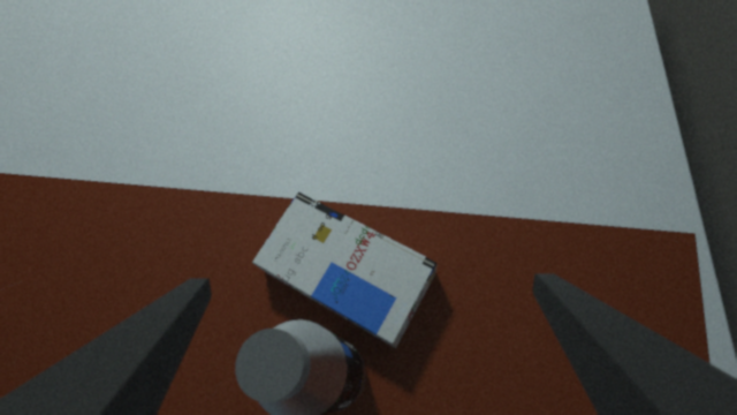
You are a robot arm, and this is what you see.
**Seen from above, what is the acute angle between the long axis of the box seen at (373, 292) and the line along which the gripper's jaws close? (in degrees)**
31

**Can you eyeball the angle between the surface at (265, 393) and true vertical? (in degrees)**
90

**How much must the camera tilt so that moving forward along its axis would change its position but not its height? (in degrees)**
68

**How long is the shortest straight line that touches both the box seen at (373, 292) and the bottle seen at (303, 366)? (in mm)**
13

